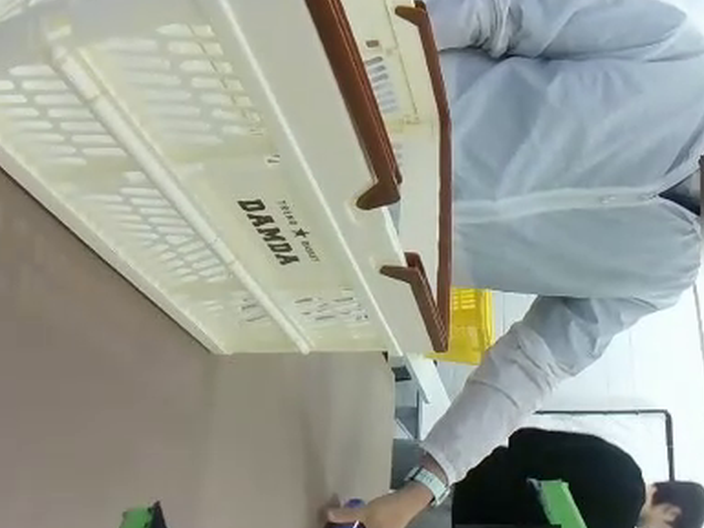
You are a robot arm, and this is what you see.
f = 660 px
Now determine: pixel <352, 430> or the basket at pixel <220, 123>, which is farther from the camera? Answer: pixel <352, 430>
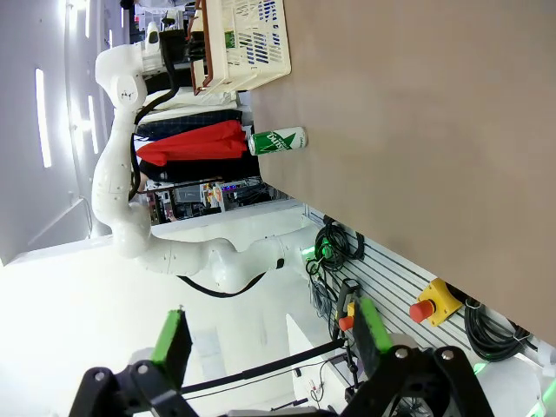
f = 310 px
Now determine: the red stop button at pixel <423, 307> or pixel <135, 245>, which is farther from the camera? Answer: pixel <135, 245>
